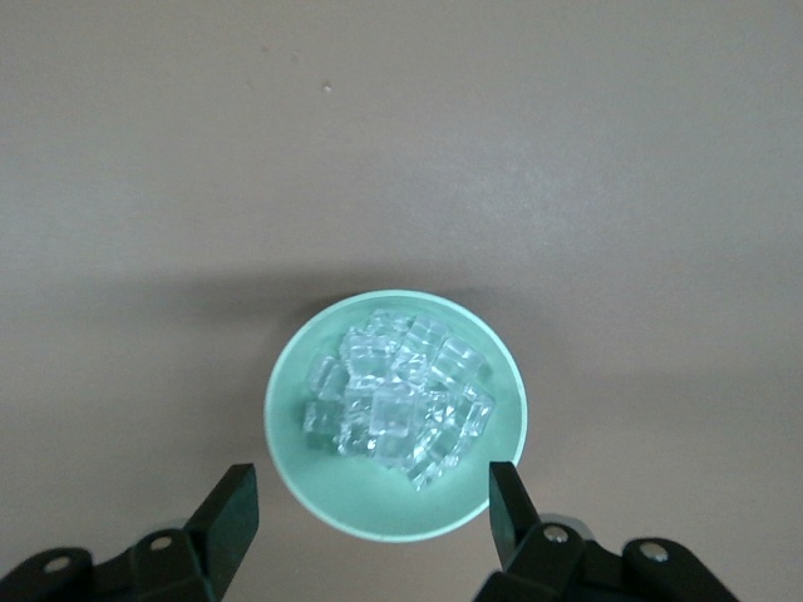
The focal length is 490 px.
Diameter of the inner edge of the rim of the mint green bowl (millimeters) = 129
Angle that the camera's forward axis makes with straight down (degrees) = 7
